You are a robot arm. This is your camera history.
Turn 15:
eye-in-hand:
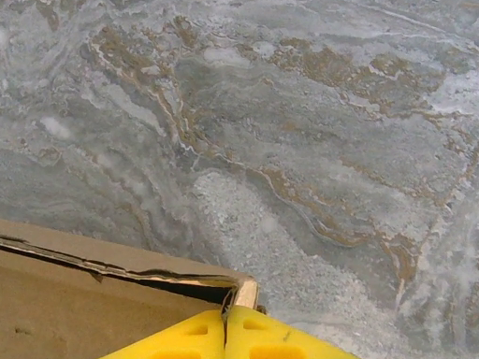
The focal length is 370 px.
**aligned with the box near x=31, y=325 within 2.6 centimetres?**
No.

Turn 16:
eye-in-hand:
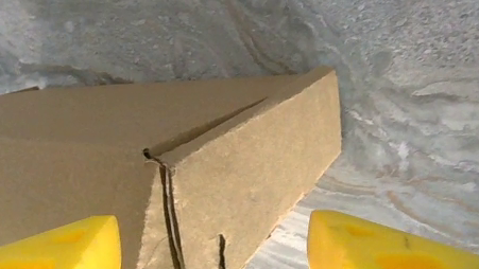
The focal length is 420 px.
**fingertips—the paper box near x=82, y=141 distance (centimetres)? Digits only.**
5.8

